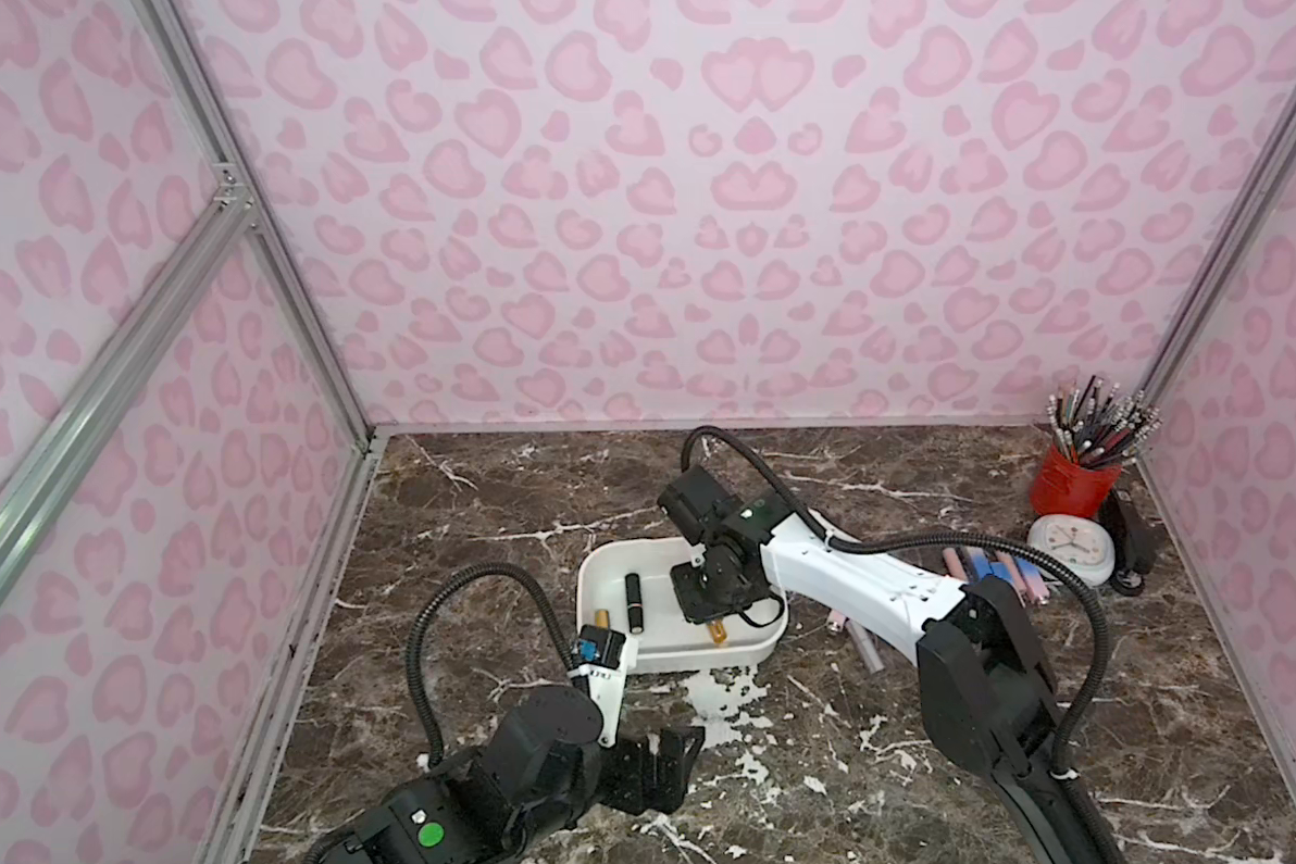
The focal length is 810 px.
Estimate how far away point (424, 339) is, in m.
1.159
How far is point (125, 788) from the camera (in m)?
0.793
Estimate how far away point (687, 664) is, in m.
0.957
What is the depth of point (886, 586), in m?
0.641
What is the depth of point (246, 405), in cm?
100.0
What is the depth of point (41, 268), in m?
0.700
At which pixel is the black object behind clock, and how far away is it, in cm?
(1135, 539), 104.2 cm
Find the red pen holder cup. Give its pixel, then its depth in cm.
(1059, 486), 106.1 cm
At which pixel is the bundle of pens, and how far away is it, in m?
(1094, 425), 1.049 m
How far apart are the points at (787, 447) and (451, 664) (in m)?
0.562
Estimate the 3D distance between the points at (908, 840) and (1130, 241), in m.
0.790
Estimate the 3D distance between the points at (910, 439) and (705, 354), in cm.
33.3
